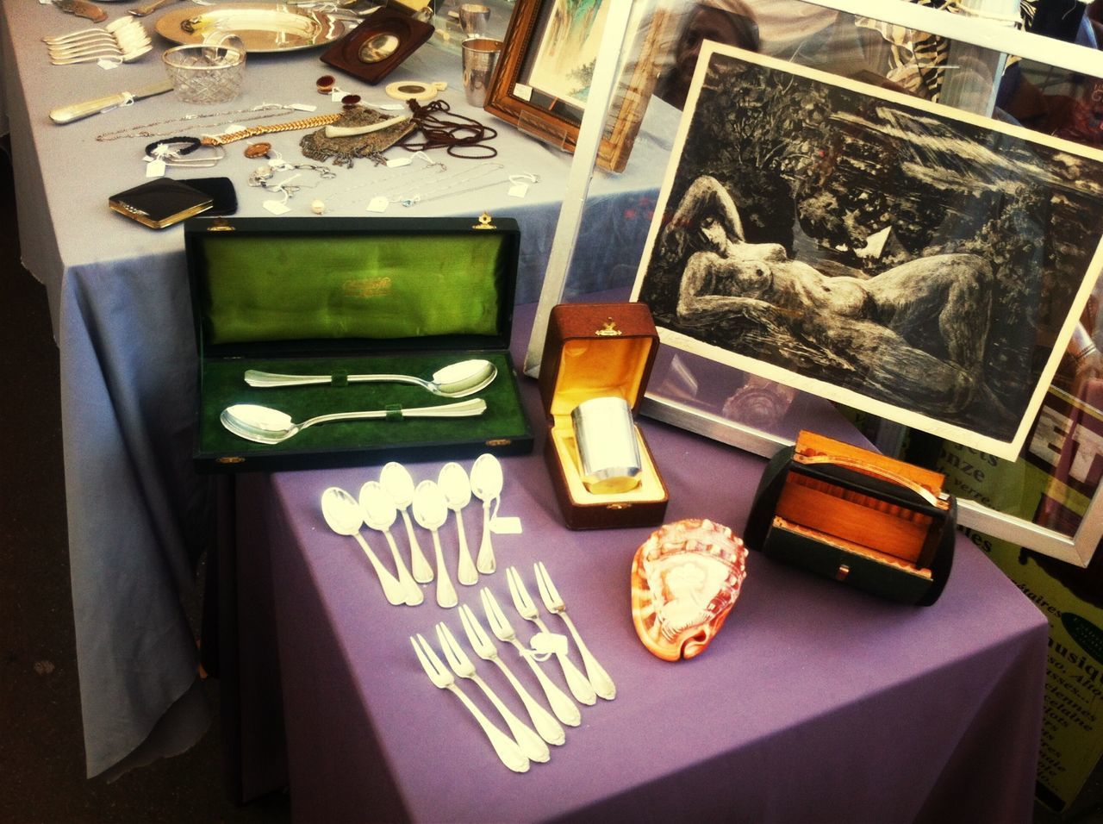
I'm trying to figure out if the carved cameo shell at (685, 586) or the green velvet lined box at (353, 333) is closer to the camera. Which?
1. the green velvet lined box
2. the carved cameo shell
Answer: 2.
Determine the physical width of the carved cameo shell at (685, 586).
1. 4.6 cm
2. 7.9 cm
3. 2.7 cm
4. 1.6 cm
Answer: 2.
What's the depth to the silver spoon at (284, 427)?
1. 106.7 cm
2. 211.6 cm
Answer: 1.
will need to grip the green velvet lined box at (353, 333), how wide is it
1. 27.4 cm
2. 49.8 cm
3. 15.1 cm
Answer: 1.
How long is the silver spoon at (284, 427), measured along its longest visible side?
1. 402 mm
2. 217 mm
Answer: 2.
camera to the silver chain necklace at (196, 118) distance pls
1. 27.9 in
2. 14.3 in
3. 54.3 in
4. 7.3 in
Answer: 3.
